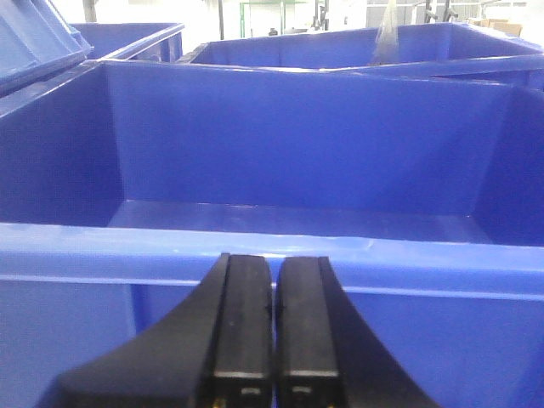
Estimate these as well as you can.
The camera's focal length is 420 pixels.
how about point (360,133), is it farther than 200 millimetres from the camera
yes
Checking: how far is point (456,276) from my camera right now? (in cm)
roughly 17.1 centimetres
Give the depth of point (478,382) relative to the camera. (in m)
roughly 0.222 metres
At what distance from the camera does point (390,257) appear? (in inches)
roughly 6.8 inches
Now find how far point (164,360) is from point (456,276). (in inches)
roughly 5.5 inches
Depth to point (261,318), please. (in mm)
roughly 92 millimetres
